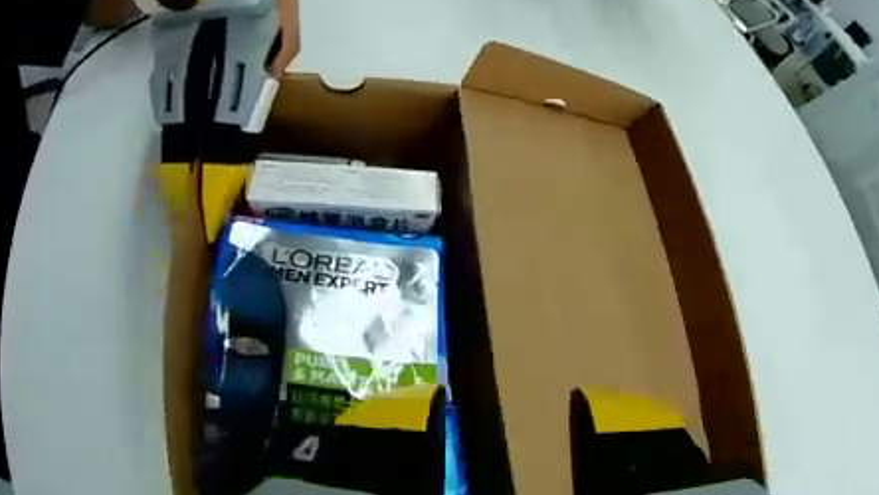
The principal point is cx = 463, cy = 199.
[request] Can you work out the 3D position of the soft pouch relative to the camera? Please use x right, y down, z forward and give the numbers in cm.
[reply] (-8.1, 7.2, 19.4)
